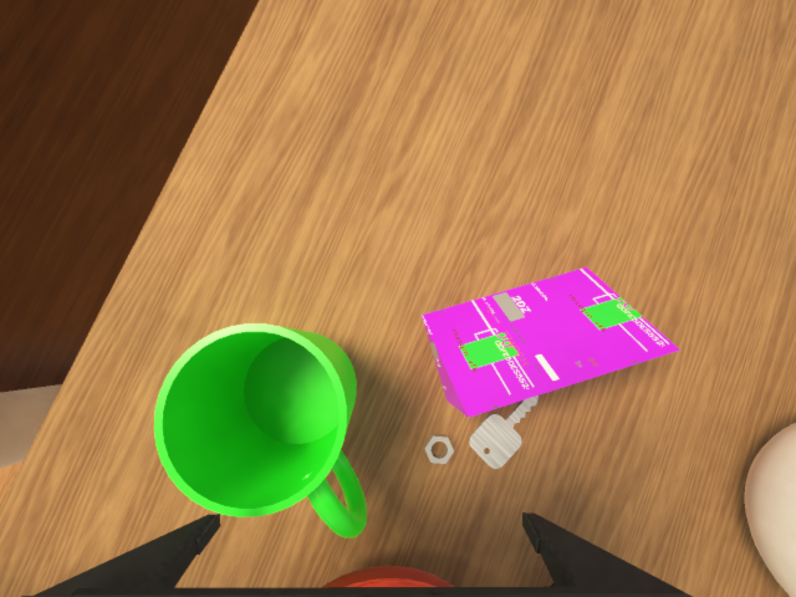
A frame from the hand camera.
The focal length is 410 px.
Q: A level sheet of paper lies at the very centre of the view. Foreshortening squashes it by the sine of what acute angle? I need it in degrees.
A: 83
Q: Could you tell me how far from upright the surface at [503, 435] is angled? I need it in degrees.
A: 90
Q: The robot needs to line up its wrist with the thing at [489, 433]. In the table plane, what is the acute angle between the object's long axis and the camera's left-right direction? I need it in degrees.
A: 45
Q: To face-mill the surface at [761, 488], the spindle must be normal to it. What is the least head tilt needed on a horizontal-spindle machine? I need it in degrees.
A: 18
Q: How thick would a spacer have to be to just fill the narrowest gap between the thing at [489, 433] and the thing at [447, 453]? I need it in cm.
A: 1.2
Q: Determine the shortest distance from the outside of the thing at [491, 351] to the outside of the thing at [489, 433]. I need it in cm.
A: 1.1
